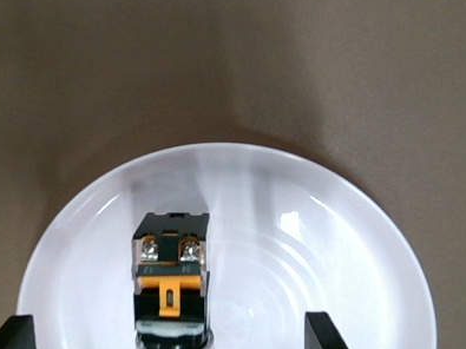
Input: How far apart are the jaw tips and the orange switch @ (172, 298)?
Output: approx. 0.016 m
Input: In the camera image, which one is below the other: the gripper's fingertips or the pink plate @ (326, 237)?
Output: the gripper's fingertips
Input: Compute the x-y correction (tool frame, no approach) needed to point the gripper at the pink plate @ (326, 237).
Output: right: 0.067 m; up: 0.019 m
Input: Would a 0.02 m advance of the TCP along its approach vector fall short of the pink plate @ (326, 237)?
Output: yes
